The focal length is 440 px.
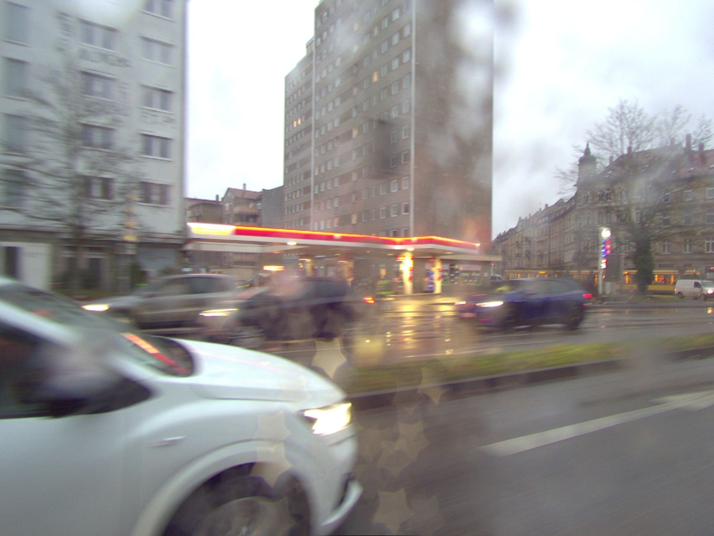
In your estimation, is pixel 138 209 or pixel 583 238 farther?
pixel 583 238

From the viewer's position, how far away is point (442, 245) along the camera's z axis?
111 feet

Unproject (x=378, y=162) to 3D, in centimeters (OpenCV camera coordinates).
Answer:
(29, -131, 572)

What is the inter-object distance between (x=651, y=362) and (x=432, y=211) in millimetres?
42811

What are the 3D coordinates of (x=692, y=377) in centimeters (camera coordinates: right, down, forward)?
(518, 161, 658)

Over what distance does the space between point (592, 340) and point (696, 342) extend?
255cm

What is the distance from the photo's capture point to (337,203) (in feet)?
204

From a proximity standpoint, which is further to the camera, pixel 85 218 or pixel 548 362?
pixel 85 218

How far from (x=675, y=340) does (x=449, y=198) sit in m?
43.2

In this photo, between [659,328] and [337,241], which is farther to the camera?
[337,241]

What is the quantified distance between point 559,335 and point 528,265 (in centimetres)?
6658

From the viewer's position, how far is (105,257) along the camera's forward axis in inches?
1009

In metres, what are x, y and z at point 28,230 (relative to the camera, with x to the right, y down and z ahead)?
(-17.25, -1.90, 23.79)

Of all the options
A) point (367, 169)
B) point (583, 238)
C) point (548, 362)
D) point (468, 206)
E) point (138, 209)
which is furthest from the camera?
point (583, 238)

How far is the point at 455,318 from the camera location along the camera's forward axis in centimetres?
1317

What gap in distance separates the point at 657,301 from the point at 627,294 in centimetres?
188

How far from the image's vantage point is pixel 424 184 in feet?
161

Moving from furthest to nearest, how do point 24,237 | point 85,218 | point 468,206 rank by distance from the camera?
point 468,206, point 24,237, point 85,218

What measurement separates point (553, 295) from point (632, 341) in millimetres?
5014

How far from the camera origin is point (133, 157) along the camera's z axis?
2636 cm

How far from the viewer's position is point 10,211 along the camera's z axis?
2344 centimetres

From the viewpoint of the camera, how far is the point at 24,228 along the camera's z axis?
77.6ft

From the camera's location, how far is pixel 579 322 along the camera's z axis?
7.69 metres
